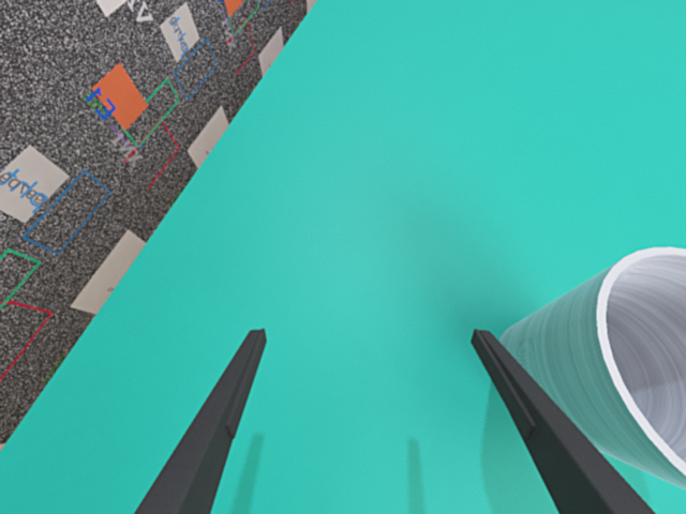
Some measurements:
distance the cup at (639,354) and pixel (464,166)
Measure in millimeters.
Best guess: 170 millimeters.
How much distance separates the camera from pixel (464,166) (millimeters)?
It's roughly 241 millimeters from the lens.
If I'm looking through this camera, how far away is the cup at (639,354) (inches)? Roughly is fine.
Its depth is about 6 inches.
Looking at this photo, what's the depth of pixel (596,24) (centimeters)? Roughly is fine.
I'd say 35 centimeters.
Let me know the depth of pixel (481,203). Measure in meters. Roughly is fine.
It's roughly 0.23 meters from the lens.
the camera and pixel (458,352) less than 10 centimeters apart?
no
